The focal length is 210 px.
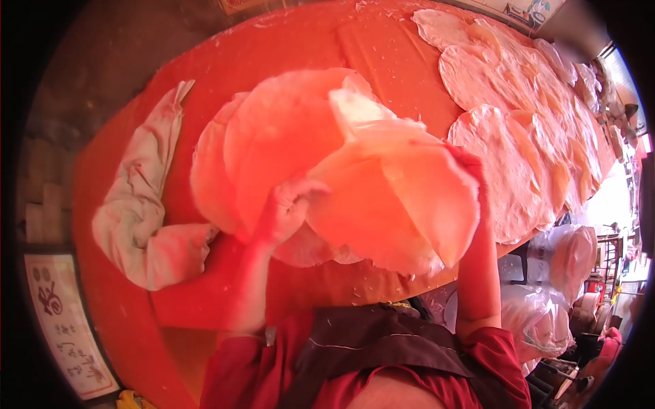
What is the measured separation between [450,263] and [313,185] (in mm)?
210

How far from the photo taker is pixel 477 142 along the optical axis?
42.6 cm

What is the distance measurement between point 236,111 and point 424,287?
589 millimetres

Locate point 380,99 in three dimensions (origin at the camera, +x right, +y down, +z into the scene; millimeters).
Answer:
(105, -248, 442)

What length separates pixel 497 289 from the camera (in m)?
0.23

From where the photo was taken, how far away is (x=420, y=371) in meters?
0.15

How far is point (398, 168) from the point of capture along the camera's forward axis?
283 mm

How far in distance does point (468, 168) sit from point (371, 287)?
28.2cm

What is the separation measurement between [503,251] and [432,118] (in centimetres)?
37.7

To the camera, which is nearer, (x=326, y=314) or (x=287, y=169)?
(x=326, y=314)

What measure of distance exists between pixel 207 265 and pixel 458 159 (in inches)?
19.65

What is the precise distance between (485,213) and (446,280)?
22.6 cm

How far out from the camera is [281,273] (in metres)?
0.40

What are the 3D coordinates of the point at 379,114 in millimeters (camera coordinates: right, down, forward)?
(91, -189, 400)

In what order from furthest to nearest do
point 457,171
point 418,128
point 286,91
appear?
1. point 286,91
2. point 418,128
3. point 457,171

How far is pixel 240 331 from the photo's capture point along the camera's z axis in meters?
0.24

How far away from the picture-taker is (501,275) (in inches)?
41.61

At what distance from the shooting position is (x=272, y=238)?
0.856 ft

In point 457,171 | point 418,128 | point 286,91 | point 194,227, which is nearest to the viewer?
point 457,171

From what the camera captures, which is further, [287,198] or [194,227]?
[194,227]

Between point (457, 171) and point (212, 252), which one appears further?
point (212, 252)

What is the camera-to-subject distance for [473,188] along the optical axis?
0.22m

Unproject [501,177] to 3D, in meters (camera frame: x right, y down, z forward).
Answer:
(0.416, -0.069, 0.403)
